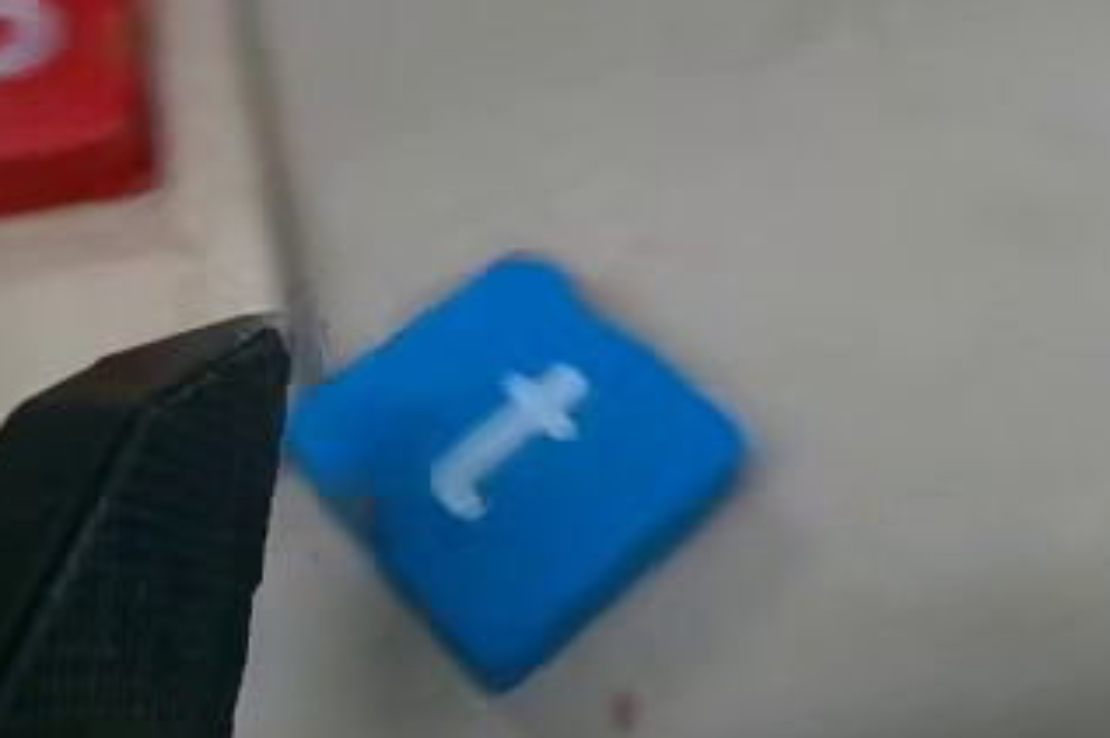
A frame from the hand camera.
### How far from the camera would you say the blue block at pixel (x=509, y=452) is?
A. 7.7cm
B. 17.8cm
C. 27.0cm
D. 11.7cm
D

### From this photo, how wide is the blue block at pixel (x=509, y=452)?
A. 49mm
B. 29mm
B

